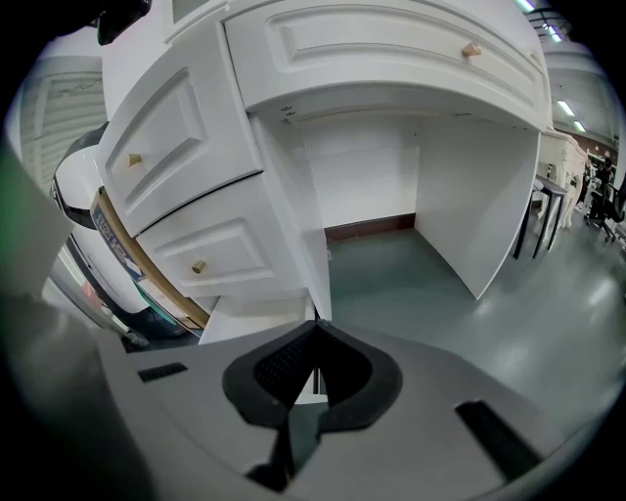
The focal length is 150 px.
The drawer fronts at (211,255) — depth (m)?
0.244 m.
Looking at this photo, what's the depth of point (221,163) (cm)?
14.4 cm.
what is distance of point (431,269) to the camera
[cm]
60.5 cm.
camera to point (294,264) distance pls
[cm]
25.3 cm.
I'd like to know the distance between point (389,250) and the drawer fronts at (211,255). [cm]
80.5 cm.
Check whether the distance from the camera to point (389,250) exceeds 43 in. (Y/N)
N.
